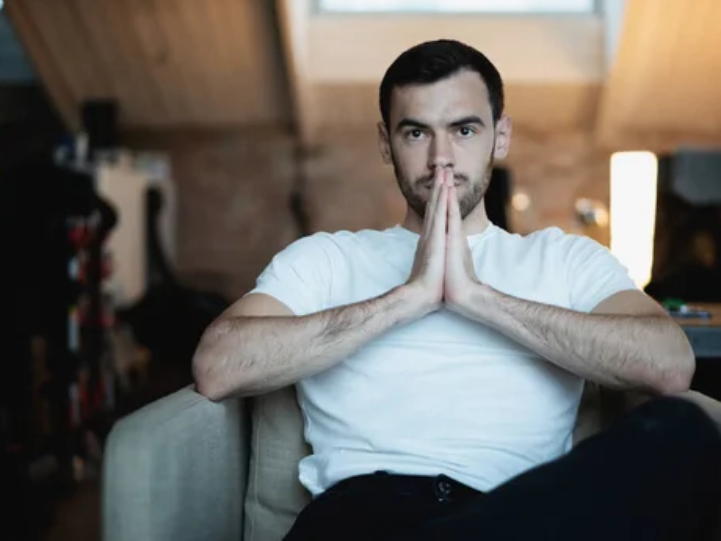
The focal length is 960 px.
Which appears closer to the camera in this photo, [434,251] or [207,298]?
[434,251]

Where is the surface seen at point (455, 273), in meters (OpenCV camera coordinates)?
(0.15, 0.01, 1.54)

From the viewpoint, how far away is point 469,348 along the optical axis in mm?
1568

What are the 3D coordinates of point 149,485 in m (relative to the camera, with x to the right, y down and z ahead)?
(-0.27, 0.27, 1.24)

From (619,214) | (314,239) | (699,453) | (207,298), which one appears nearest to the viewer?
(699,453)

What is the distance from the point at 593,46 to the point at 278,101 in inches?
95.3

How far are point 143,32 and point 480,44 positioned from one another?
2.43 metres

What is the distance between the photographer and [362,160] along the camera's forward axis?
7638mm

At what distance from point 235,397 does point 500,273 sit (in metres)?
0.50

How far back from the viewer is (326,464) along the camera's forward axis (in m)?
1.51

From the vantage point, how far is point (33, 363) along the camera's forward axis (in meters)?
3.59

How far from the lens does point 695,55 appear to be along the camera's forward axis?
6.68 meters

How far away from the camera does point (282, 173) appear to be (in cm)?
777

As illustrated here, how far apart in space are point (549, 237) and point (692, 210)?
5.12 ft

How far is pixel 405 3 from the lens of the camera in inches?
277

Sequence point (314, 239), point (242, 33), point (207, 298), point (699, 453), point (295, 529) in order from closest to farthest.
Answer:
point (699, 453) → point (295, 529) → point (314, 239) → point (207, 298) → point (242, 33)

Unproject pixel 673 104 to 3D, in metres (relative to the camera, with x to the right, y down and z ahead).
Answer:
(2.33, -1.24, 7.12)

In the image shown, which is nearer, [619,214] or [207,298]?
[619,214]

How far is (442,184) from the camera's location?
1.68 meters

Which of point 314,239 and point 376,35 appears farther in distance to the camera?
point 376,35

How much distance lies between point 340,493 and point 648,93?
6.23m

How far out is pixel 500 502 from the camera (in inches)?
44.7

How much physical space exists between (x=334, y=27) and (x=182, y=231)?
6.85ft
